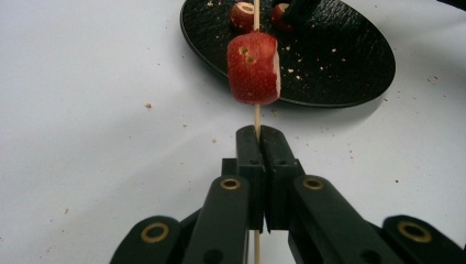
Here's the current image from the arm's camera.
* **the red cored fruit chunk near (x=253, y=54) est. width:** 1.8 cm
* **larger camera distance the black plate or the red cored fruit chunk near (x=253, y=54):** the black plate
